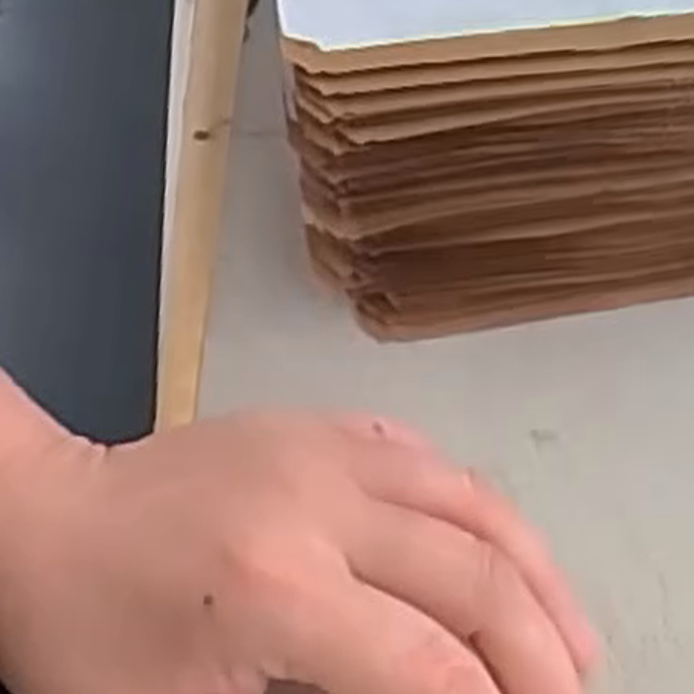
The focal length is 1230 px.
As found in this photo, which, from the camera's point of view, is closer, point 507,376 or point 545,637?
point 545,637

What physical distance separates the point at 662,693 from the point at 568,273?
120 millimetres

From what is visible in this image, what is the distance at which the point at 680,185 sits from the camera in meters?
0.34

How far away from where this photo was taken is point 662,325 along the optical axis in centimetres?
34.6

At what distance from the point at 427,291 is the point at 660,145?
0.251ft

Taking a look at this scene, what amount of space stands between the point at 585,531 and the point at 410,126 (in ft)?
0.37

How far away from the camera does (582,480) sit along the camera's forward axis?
12.60 inches

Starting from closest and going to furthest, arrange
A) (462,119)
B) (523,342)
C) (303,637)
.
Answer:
(303,637), (462,119), (523,342)

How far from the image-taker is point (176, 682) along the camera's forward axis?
258 millimetres

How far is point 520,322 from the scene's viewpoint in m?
0.35

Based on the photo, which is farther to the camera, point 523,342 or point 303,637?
point 523,342

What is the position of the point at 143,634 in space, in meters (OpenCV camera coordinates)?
(-0.041, 0.059, 0.258)

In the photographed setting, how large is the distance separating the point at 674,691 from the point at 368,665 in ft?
0.27

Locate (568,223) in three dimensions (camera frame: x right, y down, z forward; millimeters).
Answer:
(62, -34, 337)

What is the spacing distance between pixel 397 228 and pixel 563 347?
0.195ft

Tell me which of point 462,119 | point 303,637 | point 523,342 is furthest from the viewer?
point 523,342

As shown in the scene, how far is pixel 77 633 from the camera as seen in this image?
26.7cm

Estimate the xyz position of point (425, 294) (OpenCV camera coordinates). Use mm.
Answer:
(23, -15, 348)

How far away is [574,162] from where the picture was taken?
12.82 inches

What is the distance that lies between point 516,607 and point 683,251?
0.437ft

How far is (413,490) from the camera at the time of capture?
27.4 centimetres

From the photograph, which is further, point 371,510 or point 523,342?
point 523,342

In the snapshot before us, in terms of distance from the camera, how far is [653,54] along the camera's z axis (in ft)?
1.03
